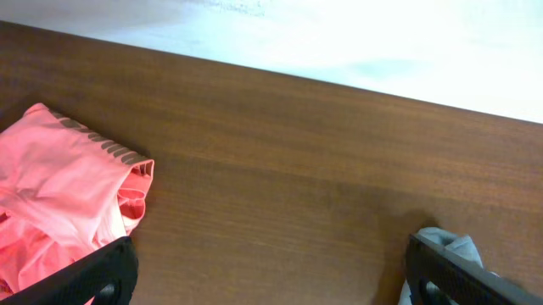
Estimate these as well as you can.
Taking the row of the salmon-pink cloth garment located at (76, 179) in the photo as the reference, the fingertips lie below it.
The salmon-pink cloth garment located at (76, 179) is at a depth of 299 mm.
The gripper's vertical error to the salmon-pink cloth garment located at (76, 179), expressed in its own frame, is 85 mm down.
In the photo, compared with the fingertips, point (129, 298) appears lower.
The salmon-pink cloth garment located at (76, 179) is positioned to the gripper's left.
